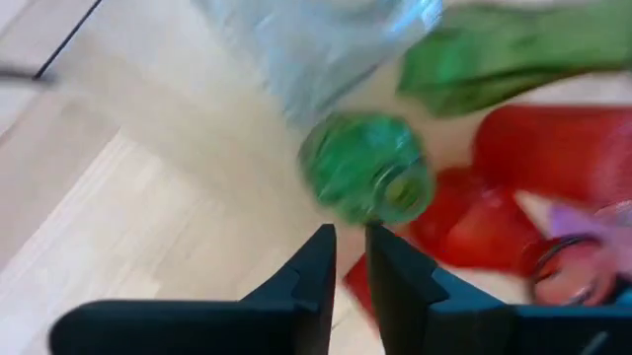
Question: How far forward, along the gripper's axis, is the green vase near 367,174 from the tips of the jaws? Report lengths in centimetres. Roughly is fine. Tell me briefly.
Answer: About 4 centimeters along the axis.

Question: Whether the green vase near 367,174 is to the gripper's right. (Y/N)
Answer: Y.

